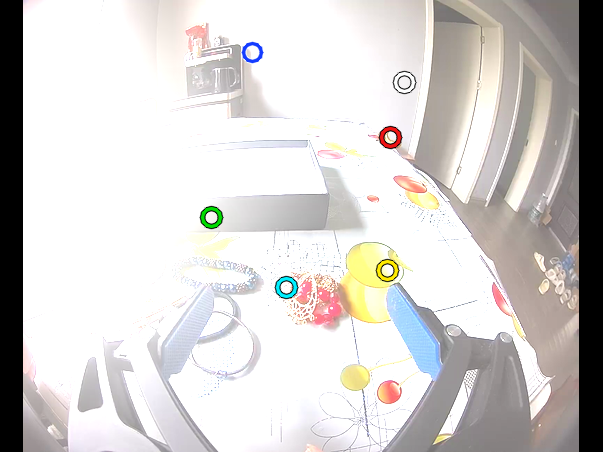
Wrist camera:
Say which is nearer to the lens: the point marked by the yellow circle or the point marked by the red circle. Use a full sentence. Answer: Of the point marked by the yellow circle and the point marked by the red circle, the shallower in depth is the point marked by the yellow circle.
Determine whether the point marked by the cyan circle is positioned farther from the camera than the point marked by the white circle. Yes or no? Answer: No
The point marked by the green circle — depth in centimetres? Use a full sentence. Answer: In camera coordinates, the point marked by the green circle has a depth of 19.3 centimetres.
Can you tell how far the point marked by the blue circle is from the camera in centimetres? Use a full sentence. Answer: The point marked by the blue circle sits 103.6 centimetres from the camera.
